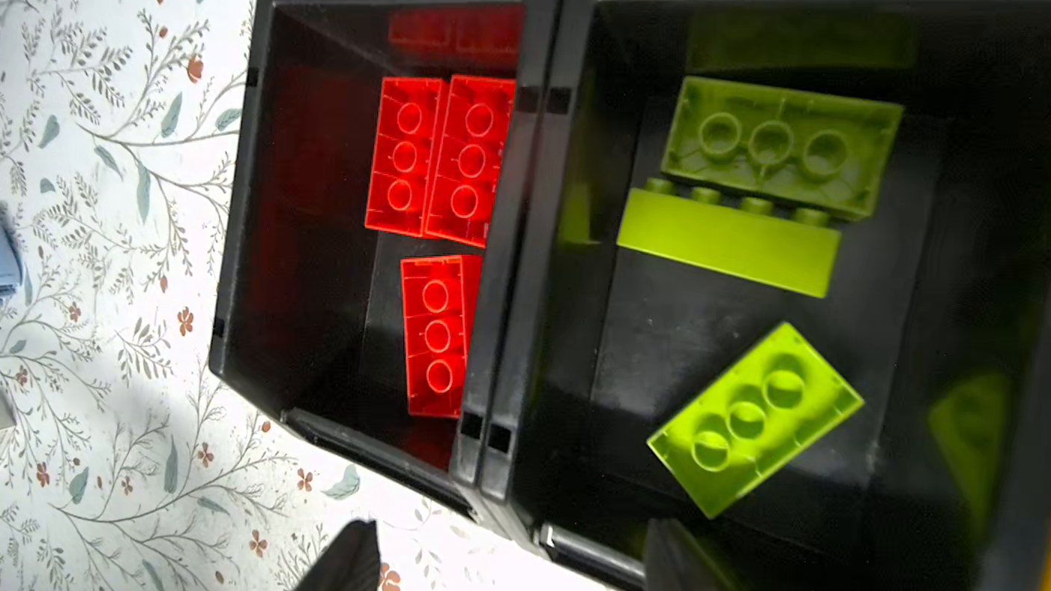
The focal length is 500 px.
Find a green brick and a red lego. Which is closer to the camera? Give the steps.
Green brick: at (781, 395), depth ≈ 17.2 cm
Red lego: at (481, 98), depth ≈ 20.9 cm
Comparison: 17.2 < 20.9
Answer: green brick
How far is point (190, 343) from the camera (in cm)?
31.6
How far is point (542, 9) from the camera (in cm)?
13.9
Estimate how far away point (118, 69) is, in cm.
35.1
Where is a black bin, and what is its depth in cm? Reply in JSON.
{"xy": [1021, 49], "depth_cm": 11.3}
